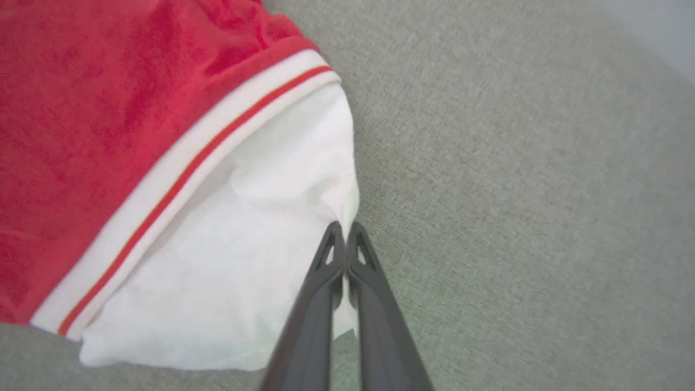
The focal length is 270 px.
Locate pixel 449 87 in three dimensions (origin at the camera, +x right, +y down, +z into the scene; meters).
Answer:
(0.061, -0.064, 0.157)

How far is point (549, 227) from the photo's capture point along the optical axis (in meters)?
0.157

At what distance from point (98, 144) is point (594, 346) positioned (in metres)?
0.291

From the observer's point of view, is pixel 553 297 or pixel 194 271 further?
pixel 553 297

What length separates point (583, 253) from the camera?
6.27 inches

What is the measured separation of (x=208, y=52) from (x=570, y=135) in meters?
0.216

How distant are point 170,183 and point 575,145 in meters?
0.233

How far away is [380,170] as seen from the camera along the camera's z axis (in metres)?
0.143

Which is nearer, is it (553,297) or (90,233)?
(90,233)

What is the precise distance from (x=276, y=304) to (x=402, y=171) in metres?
0.091

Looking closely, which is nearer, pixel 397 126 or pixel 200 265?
pixel 200 265

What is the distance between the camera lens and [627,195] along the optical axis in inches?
6.76

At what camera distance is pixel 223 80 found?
4.64 inches

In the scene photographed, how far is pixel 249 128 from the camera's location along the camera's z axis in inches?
4.68

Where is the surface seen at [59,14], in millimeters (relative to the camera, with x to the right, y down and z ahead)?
(-134, -85, 115)

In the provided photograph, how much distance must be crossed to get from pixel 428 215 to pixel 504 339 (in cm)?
8.2

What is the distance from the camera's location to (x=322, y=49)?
0.480 ft

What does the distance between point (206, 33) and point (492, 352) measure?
0.219m

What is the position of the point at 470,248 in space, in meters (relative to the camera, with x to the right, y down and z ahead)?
(0.069, 0.029, 0.148)

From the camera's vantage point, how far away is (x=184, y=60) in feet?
0.400

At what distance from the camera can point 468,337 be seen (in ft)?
0.473
